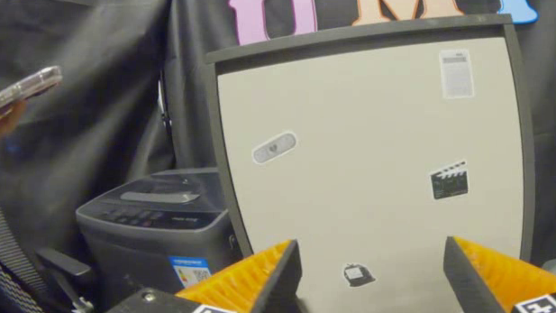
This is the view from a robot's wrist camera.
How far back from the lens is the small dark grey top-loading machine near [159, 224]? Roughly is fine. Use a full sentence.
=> In camera coordinates, the small dark grey top-loading machine near [159, 224] has a depth of 44cm.
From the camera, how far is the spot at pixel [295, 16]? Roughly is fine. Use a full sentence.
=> In camera coordinates, the spot at pixel [295, 16] has a depth of 80cm.
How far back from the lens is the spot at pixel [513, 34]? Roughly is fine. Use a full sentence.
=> The estimated depth of the spot at pixel [513, 34] from the camera is 23cm.
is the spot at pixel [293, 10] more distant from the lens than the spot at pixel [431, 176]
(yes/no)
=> Yes.
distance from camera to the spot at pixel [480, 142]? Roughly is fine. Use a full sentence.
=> From the viewpoint of this photo, the spot at pixel [480, 142] is 26cm away.
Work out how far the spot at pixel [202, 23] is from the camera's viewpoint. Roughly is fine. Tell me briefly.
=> The depth of the spot at pixel [202, 23] is 89cm.
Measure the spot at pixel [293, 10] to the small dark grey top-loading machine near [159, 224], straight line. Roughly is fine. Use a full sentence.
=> Taking depth into account, the spot at pixel [293, 10] and the small dark grey top-loading machine near [159, 224] are 75cm apart.
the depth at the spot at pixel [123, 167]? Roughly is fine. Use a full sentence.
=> In this image, the depth of the spot at pixel [123, 167] is roughly 80cm.
